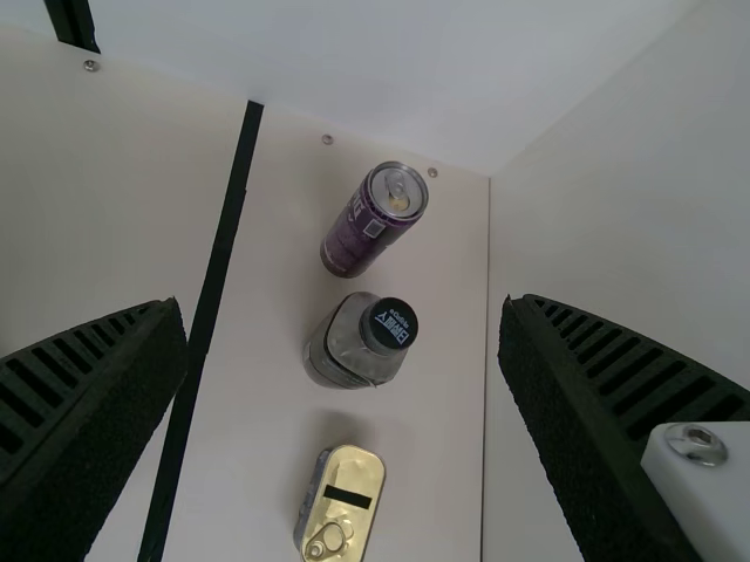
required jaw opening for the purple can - 5.2 cm
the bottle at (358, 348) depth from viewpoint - 33.9 cm
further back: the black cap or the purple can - the purple can
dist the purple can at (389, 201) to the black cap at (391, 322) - 10.5 cm
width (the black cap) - 3.8 cm
